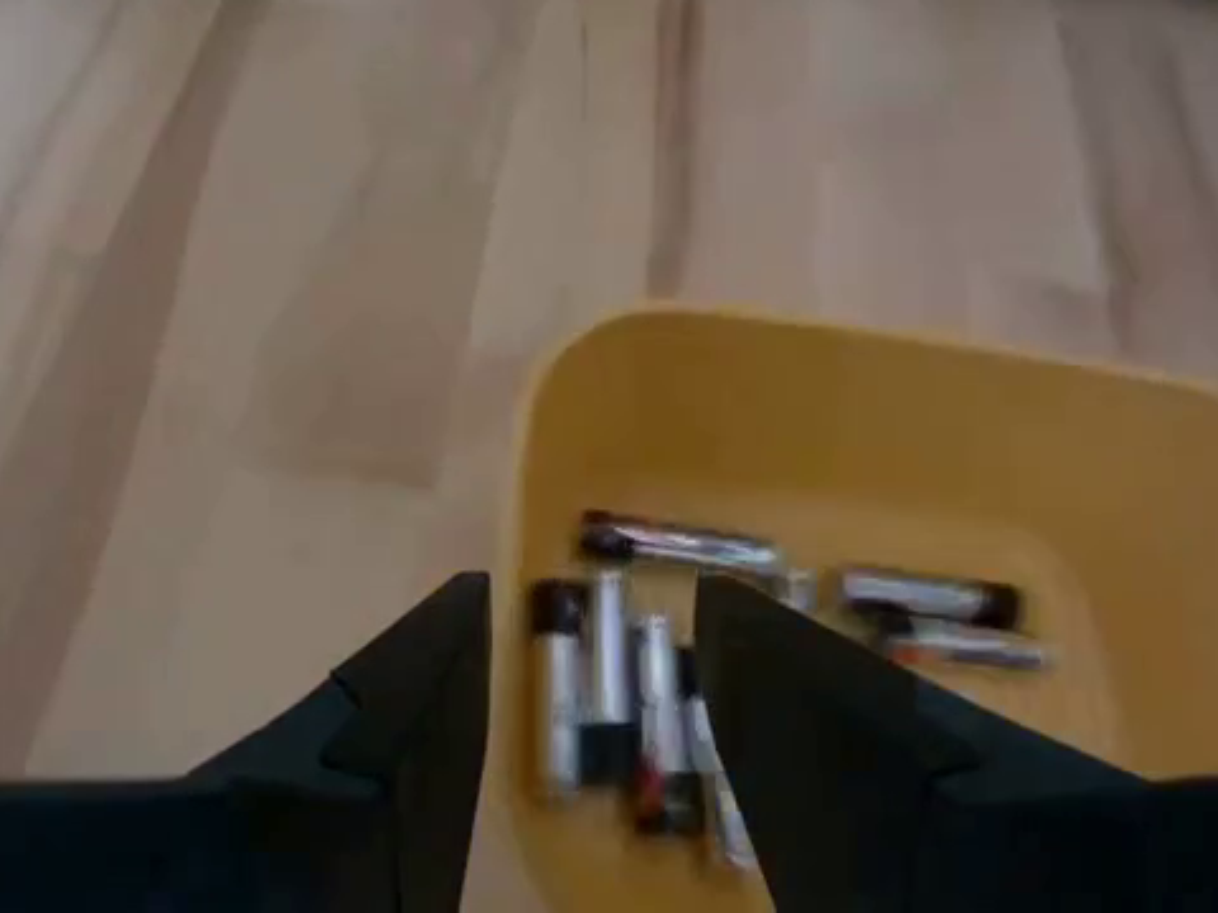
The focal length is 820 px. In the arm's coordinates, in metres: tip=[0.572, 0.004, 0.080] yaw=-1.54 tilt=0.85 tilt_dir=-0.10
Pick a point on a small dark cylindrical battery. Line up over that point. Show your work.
Small dark cylindrical battery: at (960, 599)
Spot straight below the gripper: (526, 707)
Gap right in the image ~ 0.098 m
Gap up in the image ~ 0.024 m
Image right, in the arm's axes = (cos(yaw), sin(yaw)) = (cos(-1.54), sin(-1.54)) = (0.031, -1.000)
Image up, in the arm's axes = (-sin(yaw), cos(yaw)) = (1.000, 0.031)
Move = gap right * image right + gap up * image up = 0.098 * (0.031, -1.000) + 0.024 * (1.000, 0.031) = (0.027, -0.097) m
Goal = tip + move = (0.572, 0.004) + (0.027, -0.097) = (0.599, -0.093) m
Length of the move = sqrt(0.027**2 + (-0.097)**2) = 0.101 m
Already lined up (within 0.02 m)? 0.101 >= 0.02, so no
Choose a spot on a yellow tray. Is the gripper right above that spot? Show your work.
Yellow tray: at (1084, 483)
Spot straight below the gripper: (526, 707)
Gap right in the image ~ 0.123 m
Gap up in the image ~ 0.046 m
Image right, in the arm's axes = (cos(yaw), sin(yaw)) = (cos(-1.54), sin(-1.54)) = (0.031, -1.000)
Image up, in the arm's axes = (-sin(yaw), cos(yaw)) = (1.000, 0.031)
Move = gap right * image right + gap up * image up = 0.123 * (0.031, -1.000) + 0.046 * (1.000, 0.031) = (0.050, -0.122) m
Goal = tip + move = (0.572, 0.004) + (0.050, -0.122) = (0.622, -0.118) m
Length of the move = sqrt(0.050**2 + (-0.122)**2) = 0.132 m
Lined up (within 0.02 m)? 0.132 >= 0.02, so no
